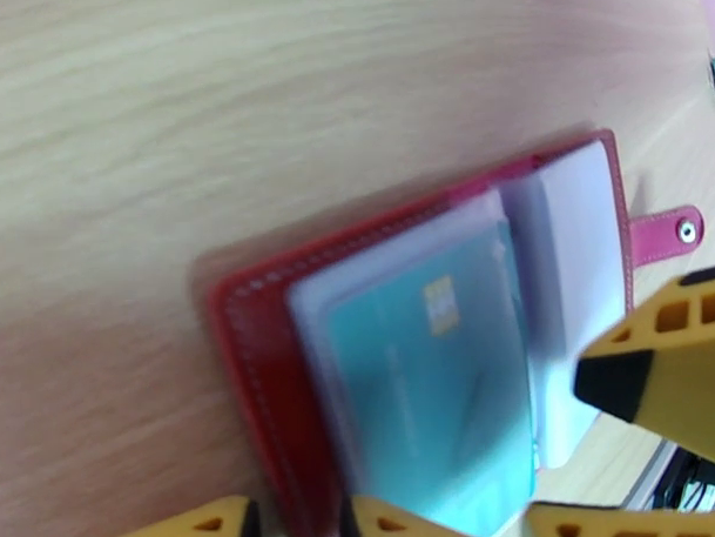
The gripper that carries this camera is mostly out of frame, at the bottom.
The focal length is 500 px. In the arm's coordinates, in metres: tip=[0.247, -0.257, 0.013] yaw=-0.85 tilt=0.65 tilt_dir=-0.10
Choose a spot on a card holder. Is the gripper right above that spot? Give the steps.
Card holder: at (250, 313)
Spot straight below the gripper: (296, 508)
Error right in the picture ≈ -0.010 m
Error up in the picture ≈ 0.040 m
Picture right, in the arm's axes = (cos(yaw), sin(yaw)) = (cos(-0.85), sin(-0.85)) = (0.660, -0.751)
Picture up, in the arm's axes = (-sin(yaw), cos(yaw)) = (0.751, 0.660)
Move = error right × picture right + error up × picture up = -0.010 × (0.660, -0.751) + 0.040 × (0.751, 0.660) = (0.023, 0.034) m
Goal = tip + move = (0.247, -0.257) + (0.023, 0.034) = (0.270, -0.223) m
Distance to move = √(0.023² + 0.034²) = 0.041 m
Lined up (within 0.02 m)? 0.041 ≥ 0.02, so no
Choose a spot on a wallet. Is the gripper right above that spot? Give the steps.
Wallet: at (579, 246)
Spot straight below the gripper: (296, 508)
Error right in the picture ≈ 0.092 m
Error up in the picture ≈ 0.053 m
Picture right, in the arm's axes = (cos(yaw), sin(yaw)) = (cos(-0.85), sin(-0.85)) = (0.660, -0.751)
Picture up, in the arm's axes = (-sin(yaw), cos(yaw)) = (0.751, 0.660)
Move = error right × picture right + error up × picture up = 0.092 × (0.660, -0.751) + 0.053 × (0.751, 0.660) = (0.101, -0.034) m
Goal = tip + move = (0.247, -0.257) + (0.101, -0.034) = (0.348, -0.291) m
Distance to move = √(0.101² + (-0.034)²) = 0.107 m
Lined up (within 0.02 m)? 0.107 ≥ 0.02, so no
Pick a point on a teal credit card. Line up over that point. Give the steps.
Teal credit card: at (429, 364)
Spot straight below the gripper: (296, 508)
Error right in the picture ≈ 0.026 m
Error up in the picture ≈ 0.029 m
Picture right, in the arm's axes = (cos(yaw), sin(yaw)) = (cos(-0.85), sin(-0.85)) = (0.660, -0.751)
Picture up, in the arm's axes = (-sin(yaw), cos(yaw)) = (0.751, 0.660)
Move = error right × picture right + error up × picture up = 0.026 × (0.660, -0.751) + 0.029 × (0.751, 0.660) = (0.039, 0.000) m
Goal = tip + move = (0.247, -0.257) + (0.039, 0.000) = (0.286, -0.257) m
Distance to move = √(0.039² + 0.000²) = 0.039 m
Lined up before the move (within 0.02 m)? 0.039 ≥ 0.02, so no
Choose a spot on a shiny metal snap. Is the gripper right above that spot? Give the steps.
Shiny metal snap: at (687, 230)
Spot straight below the gripper: (296, 508)
Error right in the picture ≈ 0.175 m
Error up in the picture ≈ 0.062 m
Picture right, in the arm's axes = (cos(yaw), sin(yaw)) = (cos(-0.85), sin(-0.85)) = (0.660, -0.751)
Picture up, in the arm's axes = (-sin(yaw), cos(yaw)) = (0.751, 0.660)
Move = error right × picture right + error up × picture up = 0.175 × (0.660, -0.751) + 0.062 × (0.751, 0.660) = (0.162, -0.091) m
Goal = tip + move = (0.247, -0.257) + (0.162, -0.091) = (0.409, -0.348) m
Distance to move = √(0.162² + (-0.091)²) = 0.186 m
Lined up (within 0.02 m)? 0.186 ≥ 0.02, so no
